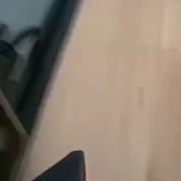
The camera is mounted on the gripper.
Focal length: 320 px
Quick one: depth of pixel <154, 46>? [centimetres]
21
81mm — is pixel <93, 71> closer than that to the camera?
No.
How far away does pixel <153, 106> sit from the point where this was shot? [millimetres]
178
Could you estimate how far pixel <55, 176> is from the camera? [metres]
0.08
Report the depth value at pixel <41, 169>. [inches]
6
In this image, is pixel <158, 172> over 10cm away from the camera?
Yes.
